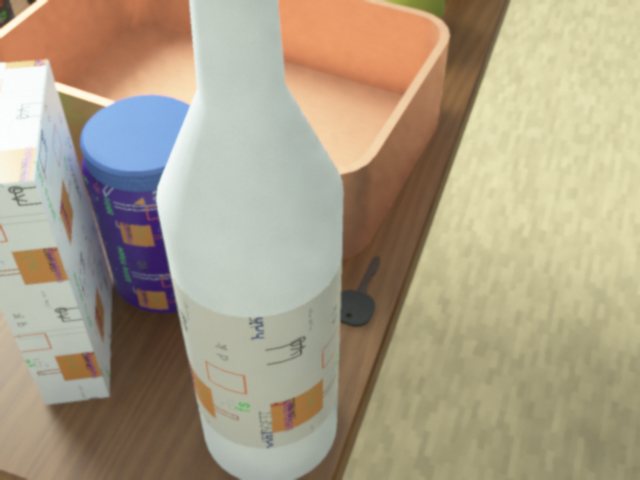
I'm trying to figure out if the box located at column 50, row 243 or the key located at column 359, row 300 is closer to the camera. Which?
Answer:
The box
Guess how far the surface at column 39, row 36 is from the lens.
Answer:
636 millimeters
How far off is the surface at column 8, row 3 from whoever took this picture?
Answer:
712 millimeters
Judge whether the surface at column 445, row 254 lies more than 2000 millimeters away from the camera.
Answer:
No
